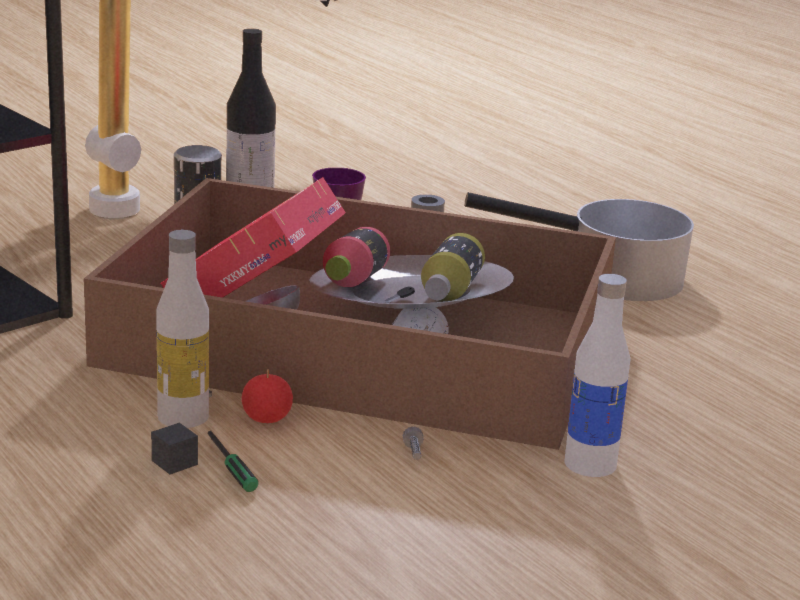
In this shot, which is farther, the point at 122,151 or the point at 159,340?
the point at 122,151

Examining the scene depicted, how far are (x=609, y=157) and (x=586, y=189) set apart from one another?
19.4 cm

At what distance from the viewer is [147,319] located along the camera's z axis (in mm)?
1838

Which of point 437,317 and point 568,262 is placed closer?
point 437,317

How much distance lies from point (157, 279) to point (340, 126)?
0.888 meters

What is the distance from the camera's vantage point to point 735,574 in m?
1.540

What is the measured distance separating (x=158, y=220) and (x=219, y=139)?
0.736 m

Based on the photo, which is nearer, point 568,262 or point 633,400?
point 633,400

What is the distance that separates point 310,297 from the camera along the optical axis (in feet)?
6.926

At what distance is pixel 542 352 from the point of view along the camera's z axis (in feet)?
5.634

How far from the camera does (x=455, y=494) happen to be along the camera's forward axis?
65.11 inches

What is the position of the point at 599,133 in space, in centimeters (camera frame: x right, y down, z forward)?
(38.4, -32.1, 289.9)

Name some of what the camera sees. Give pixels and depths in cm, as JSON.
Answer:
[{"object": "block", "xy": [174, 448], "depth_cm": 165.1}]

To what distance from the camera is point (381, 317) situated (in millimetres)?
2062

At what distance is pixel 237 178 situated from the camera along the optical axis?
7.637 ft

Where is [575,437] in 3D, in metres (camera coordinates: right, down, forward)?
(0.198, 0.155, 1.697)

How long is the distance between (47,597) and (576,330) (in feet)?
2.256

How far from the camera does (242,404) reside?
5.809ft
